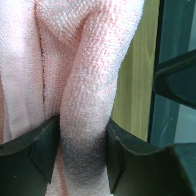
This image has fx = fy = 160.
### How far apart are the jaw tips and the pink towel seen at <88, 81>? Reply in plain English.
approx 57 mm

